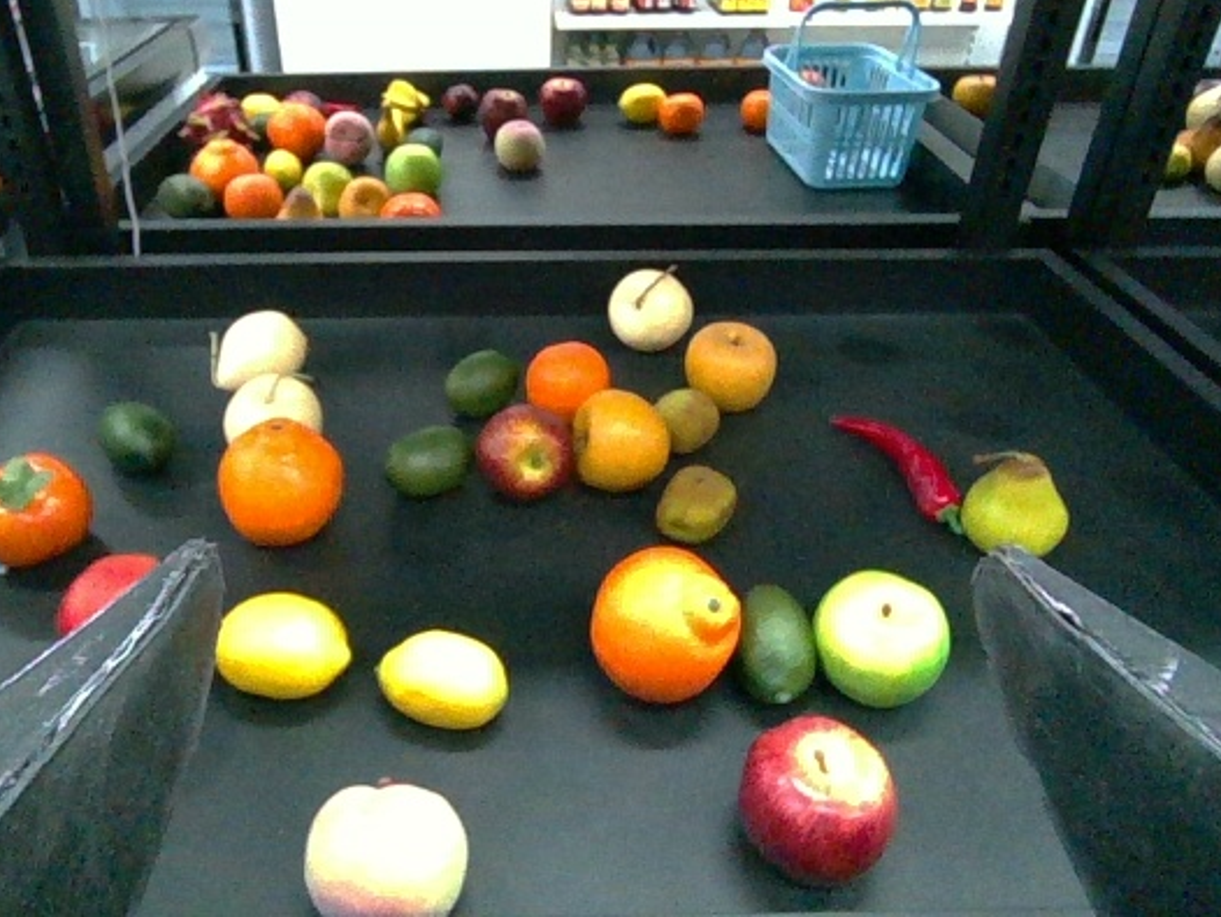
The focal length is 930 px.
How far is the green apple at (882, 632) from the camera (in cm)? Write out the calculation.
Real size: about 8.8 cm
Endpoints: (849, 699), (910, 579)
Apparent size = sqrt((910 - 849)^2 + (699 - 579)^2) = 135 px
Distance from the camera = focal length * real size / apparent size = 930 * 8.8 / 135 = 60.6 cm
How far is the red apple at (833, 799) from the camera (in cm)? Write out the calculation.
Real size: about 8.1 cm
Endpoints: (739, 799), (897, 799)
Apparent size = 897 - 739 = 158 px
Distance from the camera = focal length * real size / apparent size = 930 * 8.1 / 158 = 47.7 cm
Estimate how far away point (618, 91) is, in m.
1.79
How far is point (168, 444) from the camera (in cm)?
80.7
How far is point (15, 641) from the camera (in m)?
0.66
